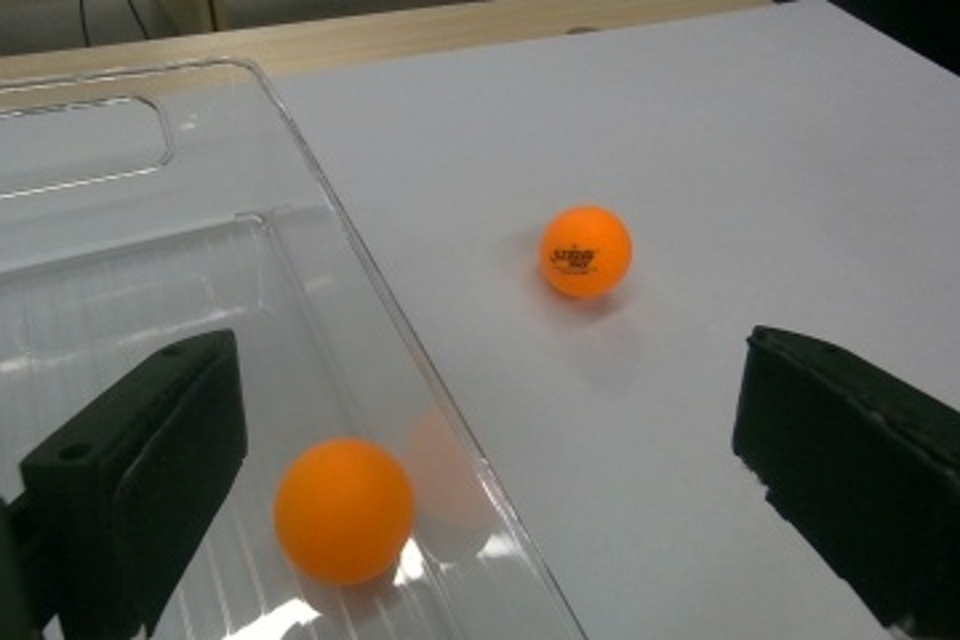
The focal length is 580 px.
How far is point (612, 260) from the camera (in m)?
0.24
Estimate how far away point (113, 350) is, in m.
0.22
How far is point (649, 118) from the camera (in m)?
0.37
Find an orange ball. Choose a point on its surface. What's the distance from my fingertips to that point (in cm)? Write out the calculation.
Where the fingertips would meet: pixel (481, 358), depth ≈ 11.4 cm
Orange ball: pixel (342, 500), depth ≈ 15.6 cm
Ahead = object depth - fingertip depth = 15.6 - 11.4 = 4.2 cm
Right of the fingertips ≈ -3.4 cm
Down from the fingertips ≈ 4.1 cm
Total distance = √(ahead² + right² + down²) = √(4.2² + (-3.4)² + 4.1²) = 6.8 cm
